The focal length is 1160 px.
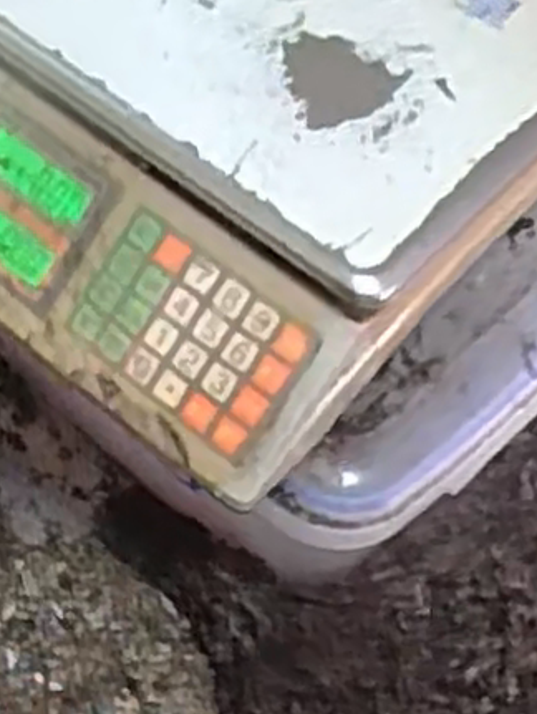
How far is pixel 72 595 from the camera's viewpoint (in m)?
0.63

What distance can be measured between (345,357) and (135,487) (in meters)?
0.25

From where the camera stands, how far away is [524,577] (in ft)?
2.09

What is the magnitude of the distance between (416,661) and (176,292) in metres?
0.25

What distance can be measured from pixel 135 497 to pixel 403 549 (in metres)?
0.17

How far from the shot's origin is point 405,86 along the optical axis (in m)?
0.56

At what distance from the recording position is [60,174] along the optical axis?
0.56 meters

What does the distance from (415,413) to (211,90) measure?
0.19 metres

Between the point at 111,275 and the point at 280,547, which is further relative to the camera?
the point at 280,547

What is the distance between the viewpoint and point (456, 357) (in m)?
0.62

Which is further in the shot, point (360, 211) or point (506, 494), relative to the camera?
point (506, 494)

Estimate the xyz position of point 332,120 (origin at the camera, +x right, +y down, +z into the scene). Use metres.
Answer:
(0.028, -0.108, 0.550)

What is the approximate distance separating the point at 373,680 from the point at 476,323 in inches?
7.79

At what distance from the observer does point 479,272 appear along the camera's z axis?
657mm

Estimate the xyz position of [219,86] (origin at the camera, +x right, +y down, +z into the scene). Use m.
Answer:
(-0.024, -0.125, 0.553)

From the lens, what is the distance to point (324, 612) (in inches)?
25.03

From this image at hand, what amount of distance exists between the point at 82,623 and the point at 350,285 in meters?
0.25

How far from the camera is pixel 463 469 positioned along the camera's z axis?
595mm

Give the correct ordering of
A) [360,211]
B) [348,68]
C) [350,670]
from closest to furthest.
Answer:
[360,211] → [348,68] → [350,670]

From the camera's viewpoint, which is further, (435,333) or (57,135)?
(435,333)

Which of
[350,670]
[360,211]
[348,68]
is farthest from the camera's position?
[350,670]

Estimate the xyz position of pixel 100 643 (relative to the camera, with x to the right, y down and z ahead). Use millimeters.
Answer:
(-91, 157, 621)

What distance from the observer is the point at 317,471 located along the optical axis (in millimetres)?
565
